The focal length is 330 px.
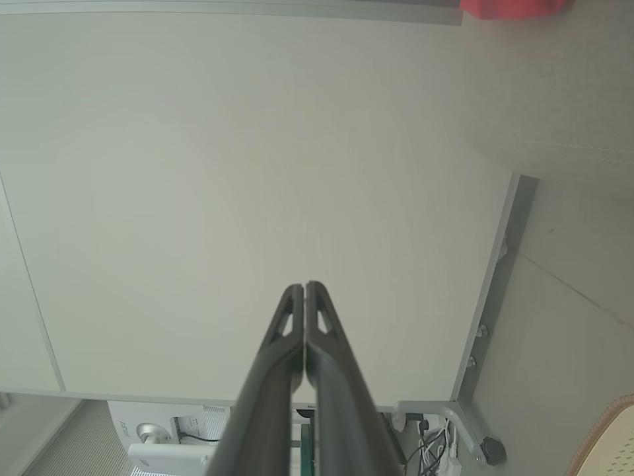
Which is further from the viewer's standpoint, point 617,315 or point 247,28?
point 247,28

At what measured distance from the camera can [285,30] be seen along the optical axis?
605 mm

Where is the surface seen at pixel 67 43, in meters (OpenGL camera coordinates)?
(-0.479, 0.373, -0.575)

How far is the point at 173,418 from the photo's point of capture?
43.29 inches

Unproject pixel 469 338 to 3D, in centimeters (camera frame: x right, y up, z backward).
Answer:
(38.3, -25.3, -83.8)

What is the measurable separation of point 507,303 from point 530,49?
0.707 m

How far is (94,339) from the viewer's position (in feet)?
2.620

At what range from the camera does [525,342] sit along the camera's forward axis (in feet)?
2.390

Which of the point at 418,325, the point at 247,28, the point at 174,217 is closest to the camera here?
the point at 247,28

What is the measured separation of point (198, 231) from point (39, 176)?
35.9cm

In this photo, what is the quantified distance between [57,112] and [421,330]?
950 millimetres

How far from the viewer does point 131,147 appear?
0.650 m

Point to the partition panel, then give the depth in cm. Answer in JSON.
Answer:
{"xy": [210, 166], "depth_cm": 67.6}

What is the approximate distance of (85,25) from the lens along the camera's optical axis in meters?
0.564

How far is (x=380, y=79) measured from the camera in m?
0.639

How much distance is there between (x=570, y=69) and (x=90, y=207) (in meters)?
0.818

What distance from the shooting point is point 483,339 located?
35.28 inches
